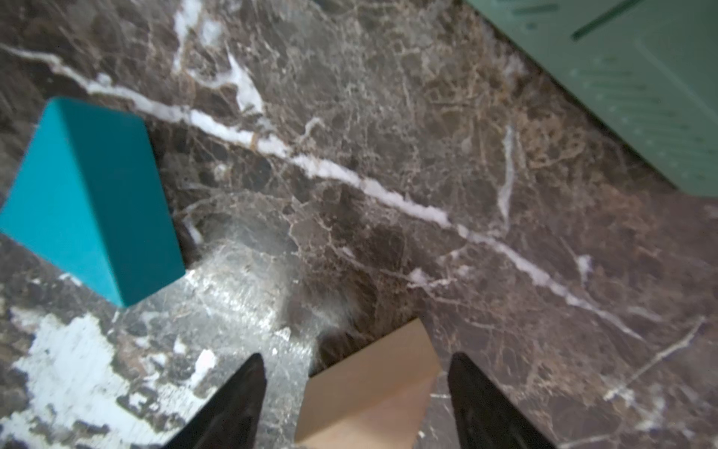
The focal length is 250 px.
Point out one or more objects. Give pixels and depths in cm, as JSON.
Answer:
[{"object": "tan triangle", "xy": [369, 396], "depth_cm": 9.1}]

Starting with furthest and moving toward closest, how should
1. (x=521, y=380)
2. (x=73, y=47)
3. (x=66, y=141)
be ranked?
(x=521, y=380), (x=73, y=47), (x=66, y=141)

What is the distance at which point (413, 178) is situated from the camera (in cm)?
10.2

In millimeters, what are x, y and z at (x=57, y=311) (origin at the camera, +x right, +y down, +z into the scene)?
(-129, 35, 108)

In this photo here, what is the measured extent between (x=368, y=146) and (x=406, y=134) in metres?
0.015

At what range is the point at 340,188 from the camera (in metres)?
0.101

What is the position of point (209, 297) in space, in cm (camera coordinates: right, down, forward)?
(-6.3, 2.9, 10.9)

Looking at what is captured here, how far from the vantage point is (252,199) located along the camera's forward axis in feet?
0.333

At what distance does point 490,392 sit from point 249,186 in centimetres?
10.5

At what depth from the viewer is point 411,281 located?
4.31 inches

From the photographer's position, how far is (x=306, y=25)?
0.298 feet

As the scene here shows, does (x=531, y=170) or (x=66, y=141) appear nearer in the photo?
(x=66, y=141)

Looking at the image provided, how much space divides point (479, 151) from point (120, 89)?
0.138 m

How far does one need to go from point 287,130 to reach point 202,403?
0.123 metres

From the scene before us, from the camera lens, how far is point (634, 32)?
0.214 ft

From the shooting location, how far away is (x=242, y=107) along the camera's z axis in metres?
0.096

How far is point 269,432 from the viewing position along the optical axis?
122 mm
